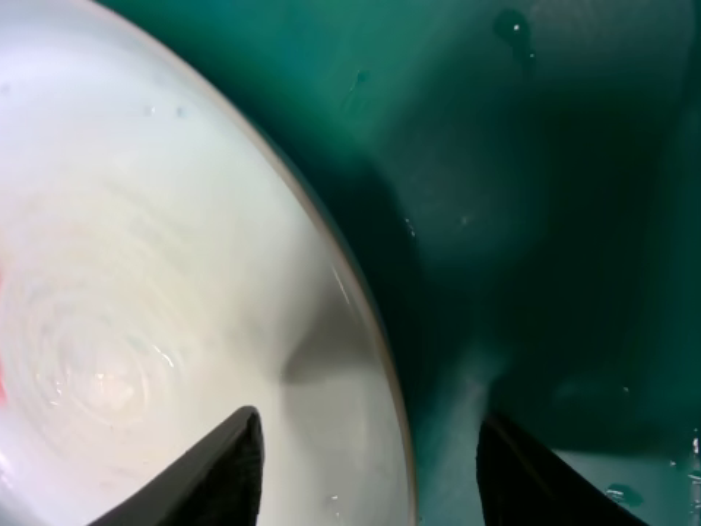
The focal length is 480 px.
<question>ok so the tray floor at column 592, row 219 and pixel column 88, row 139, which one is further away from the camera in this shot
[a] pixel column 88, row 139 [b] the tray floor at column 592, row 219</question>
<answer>[a]</answer>
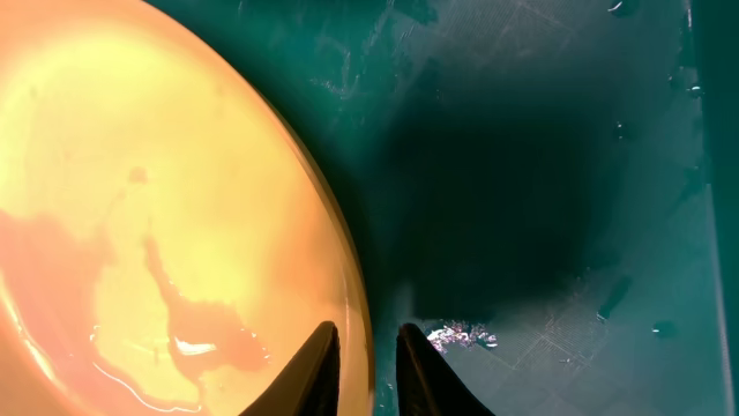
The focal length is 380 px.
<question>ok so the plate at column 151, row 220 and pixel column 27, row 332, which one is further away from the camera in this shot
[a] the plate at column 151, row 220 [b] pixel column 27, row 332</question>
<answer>[b]</answer>
